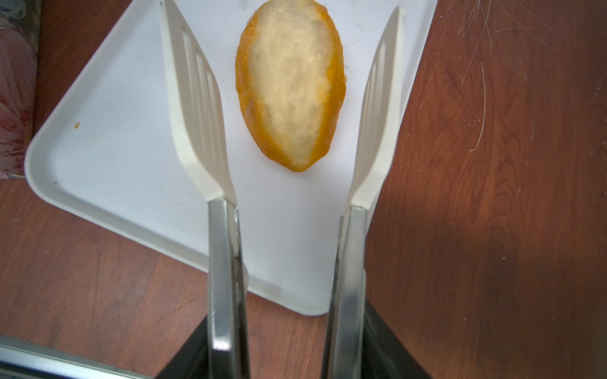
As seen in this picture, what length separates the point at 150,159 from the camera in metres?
0.177

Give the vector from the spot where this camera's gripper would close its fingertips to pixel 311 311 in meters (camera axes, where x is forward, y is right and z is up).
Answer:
(0.082, 0.015, -0.047)

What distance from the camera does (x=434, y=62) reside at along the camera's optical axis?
9.94 inches

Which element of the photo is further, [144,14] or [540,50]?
[540,50]

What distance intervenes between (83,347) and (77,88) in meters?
0.185

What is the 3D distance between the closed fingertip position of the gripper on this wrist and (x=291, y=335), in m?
0.104

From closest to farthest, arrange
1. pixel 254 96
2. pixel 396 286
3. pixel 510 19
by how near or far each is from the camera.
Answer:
pixel 254 96 < pixel 396 286 < pixel 510 19

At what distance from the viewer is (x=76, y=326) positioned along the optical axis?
0.502 ft

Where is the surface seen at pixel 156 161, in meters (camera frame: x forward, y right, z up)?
(0.178, -0.113, 0.019)

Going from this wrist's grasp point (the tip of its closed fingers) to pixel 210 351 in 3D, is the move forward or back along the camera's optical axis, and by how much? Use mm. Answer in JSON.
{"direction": "back", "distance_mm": 35}

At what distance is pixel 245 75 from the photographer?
15.4 centimetres

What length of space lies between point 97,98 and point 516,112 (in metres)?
0.447

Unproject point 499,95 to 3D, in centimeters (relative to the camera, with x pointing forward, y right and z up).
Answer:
(26.2, 25.4, 10.3)

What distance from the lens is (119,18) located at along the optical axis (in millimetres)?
195

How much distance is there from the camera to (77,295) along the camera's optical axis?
156mm

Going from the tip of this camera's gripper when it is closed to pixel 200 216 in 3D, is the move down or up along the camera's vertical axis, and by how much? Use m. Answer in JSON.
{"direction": "up", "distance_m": 0.027}

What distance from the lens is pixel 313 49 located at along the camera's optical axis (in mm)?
151

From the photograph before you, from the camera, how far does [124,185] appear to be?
17.1cm

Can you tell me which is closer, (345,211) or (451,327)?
(345,211)

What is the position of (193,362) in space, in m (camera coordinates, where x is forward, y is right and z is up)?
(0.065, -0.030, -0.050)

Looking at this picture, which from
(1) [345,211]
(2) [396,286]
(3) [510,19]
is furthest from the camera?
(3) [510,19]

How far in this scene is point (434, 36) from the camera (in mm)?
260

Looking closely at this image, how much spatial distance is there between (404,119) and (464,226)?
4.82 inches

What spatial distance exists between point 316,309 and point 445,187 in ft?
0.586

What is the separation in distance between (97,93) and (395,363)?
255 millimetres

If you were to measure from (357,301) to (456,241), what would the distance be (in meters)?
0.216

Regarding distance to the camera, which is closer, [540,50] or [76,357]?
[76,357]
